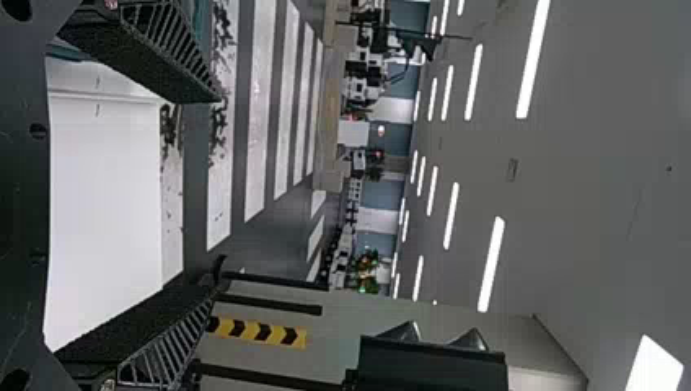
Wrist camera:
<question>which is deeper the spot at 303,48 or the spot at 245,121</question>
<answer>the spot at 303,48</answer>
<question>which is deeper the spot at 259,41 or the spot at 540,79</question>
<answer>the spot at 540,79</answer>
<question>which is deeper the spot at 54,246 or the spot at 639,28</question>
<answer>the spot at 639,28</answer>
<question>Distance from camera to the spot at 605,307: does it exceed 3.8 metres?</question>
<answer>no</answer>
